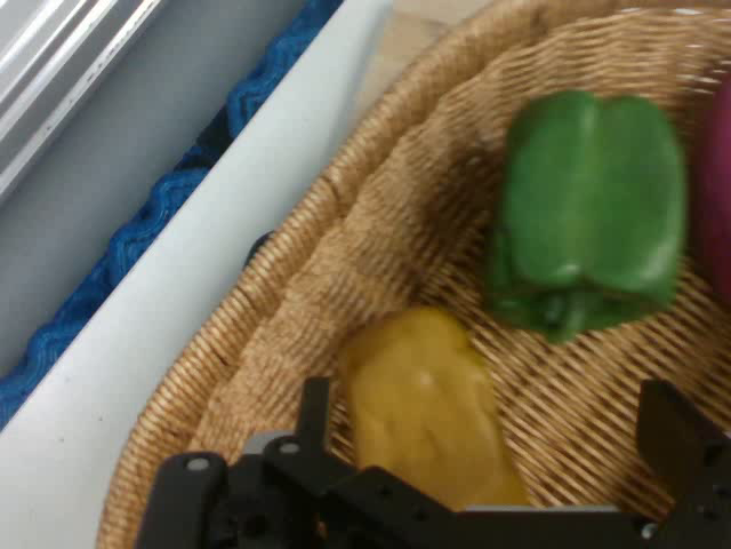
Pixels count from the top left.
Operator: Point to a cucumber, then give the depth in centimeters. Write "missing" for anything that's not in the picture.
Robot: missing
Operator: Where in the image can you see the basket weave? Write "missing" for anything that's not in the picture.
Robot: (x=342, y=252)
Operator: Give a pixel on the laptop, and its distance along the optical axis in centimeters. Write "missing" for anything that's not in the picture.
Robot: missing
